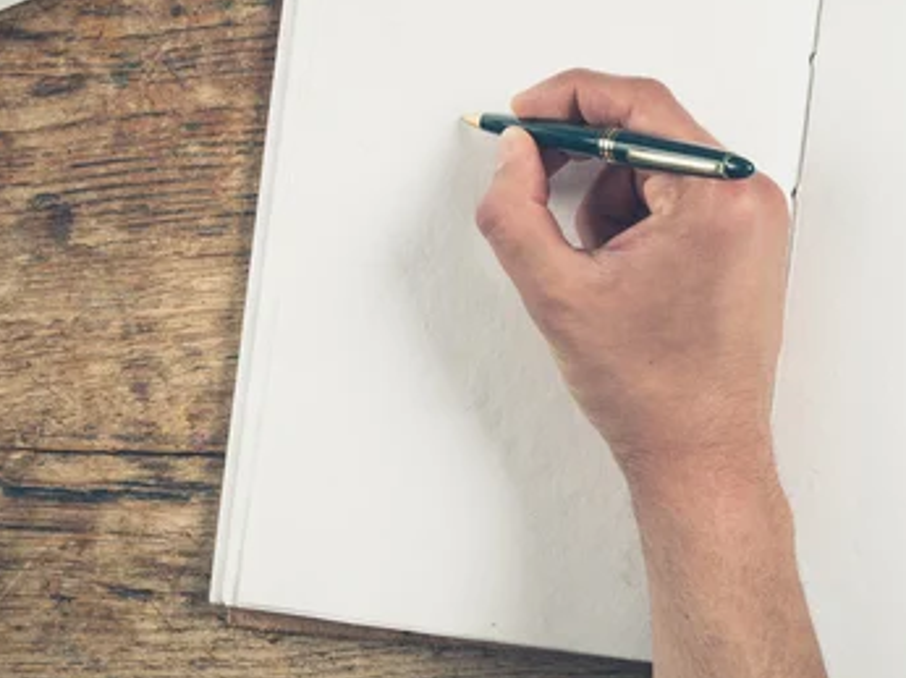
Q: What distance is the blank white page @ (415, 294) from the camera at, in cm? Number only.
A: 75.1
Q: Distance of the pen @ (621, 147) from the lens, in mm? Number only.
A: 685
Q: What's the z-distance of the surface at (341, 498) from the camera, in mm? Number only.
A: 743
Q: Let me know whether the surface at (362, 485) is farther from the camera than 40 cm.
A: yes
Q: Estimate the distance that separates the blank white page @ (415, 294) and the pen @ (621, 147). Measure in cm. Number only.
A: 11.3
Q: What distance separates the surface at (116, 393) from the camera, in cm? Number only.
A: 77.0
